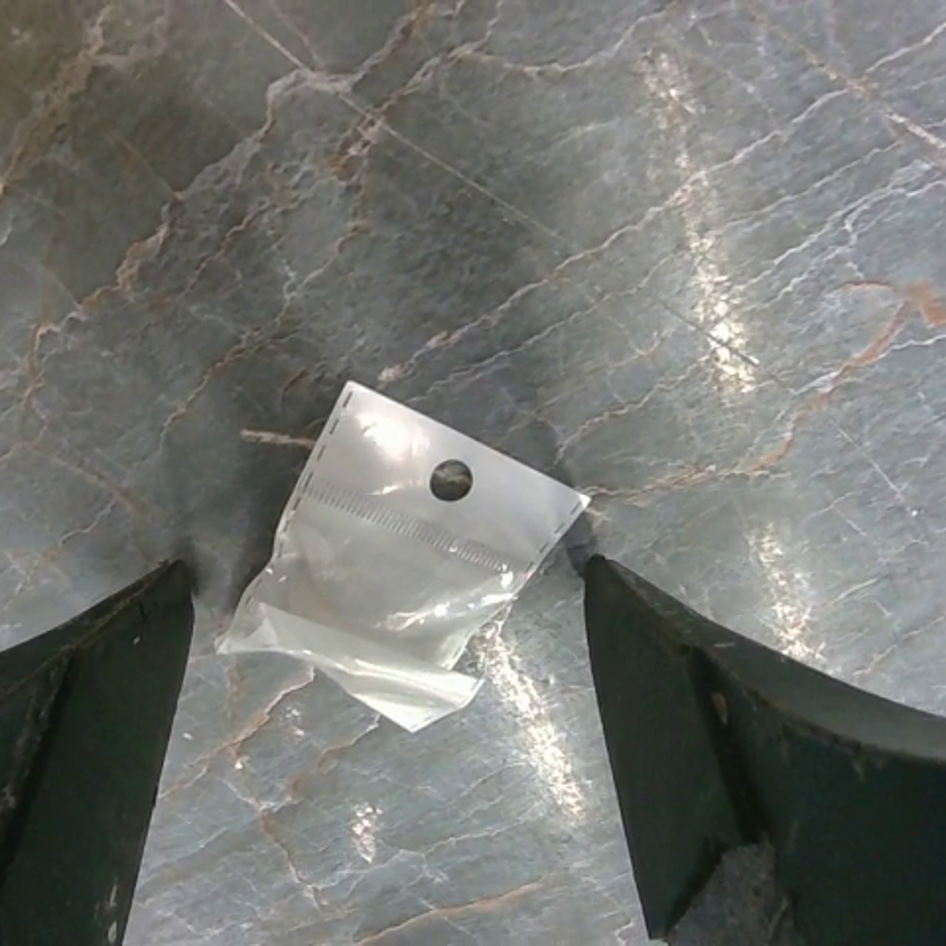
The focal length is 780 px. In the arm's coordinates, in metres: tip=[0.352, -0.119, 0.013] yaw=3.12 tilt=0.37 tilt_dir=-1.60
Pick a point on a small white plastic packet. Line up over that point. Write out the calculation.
Small white plastic packet: pixel (416, 531)
Going straight down, the gripper lands at: (384, 575)
Offset right in the image ≈ 0.006 m
Offset up in the image ≈ 0.011 m
Image right, in the arm's axes = (cos(yaw), sin(yaw)) = (cos(3.12), sin(3.12)) = (-1.000, 0.022)
Image up, in the arm's axes = (-sin(yaw), cos(yaw)) = (-0.022, -1.000)
Move = offset right × image right + offset up × image up = 0.006 × (-1.000, 0.022) + 0.011 × (-0.022, -1.000) = (-0.006, -0.011) m
Goal = tip + move = (0.352, -0.119) + (-0.006, -0.011) = (0.346, -0.130) m
Distance to move = √((-0.006)² + (-0.011)²) = 0.013 m
Lined up before moving (within 0.02 m)? 0.013 < 0.02, so yes
